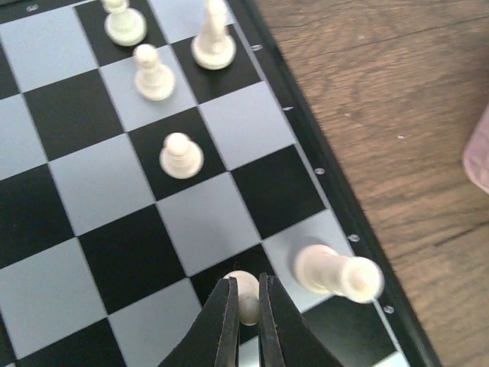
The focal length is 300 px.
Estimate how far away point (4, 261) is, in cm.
10.8
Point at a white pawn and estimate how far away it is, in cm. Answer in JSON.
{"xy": [325, 271], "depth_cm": 9.7}
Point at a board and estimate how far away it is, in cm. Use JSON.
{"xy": [118, 248], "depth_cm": 11.3}
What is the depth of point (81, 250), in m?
0.112
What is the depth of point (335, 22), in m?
0.165
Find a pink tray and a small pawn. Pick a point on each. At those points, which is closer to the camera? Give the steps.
Pink tray: pixel (476, 154), depth ≈ 15.1 cm
Small pawn: pixel (124, 24), depth ≈ 12.3 cm
Comparison: 12.3 < 15.1
Answer: small pawn
